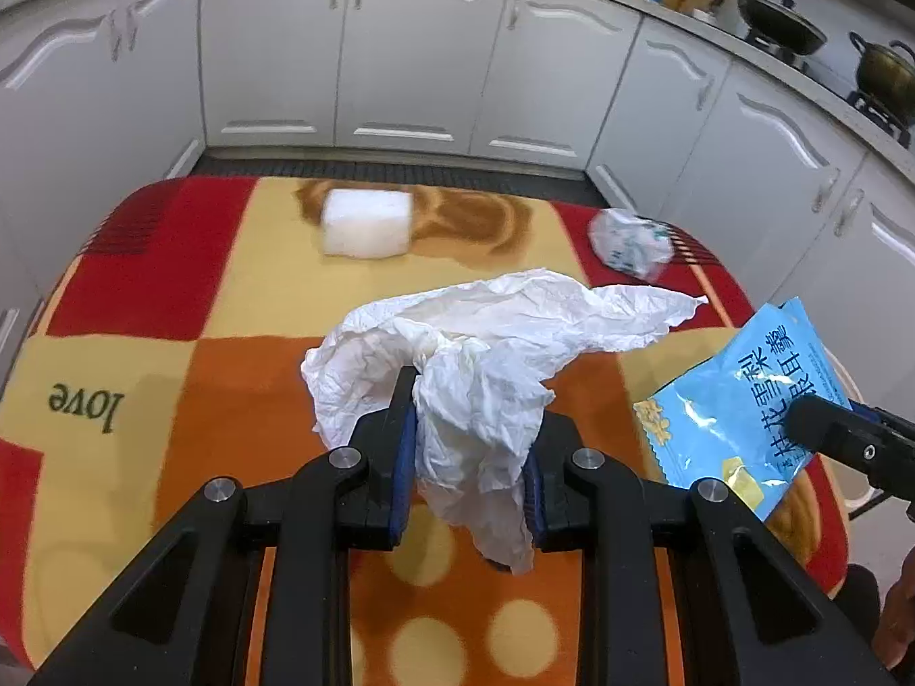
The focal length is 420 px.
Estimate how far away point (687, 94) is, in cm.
94.9
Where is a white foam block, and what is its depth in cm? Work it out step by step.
Position in the image: (367, 231)
Endpoints: (320, 222), (412, 226)
Span in the image = sqrt((412 - 320)^2 + (226 - 222)^2) = 92 px
Physical span: about 6.0 cm
Depth = focal length * physical span / span in the image = 420 * 6.0 / 92 = 27.4 cm
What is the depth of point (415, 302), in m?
0.123
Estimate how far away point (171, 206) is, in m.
0.272
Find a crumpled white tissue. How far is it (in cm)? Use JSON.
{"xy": [491, 341], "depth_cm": 11.2}
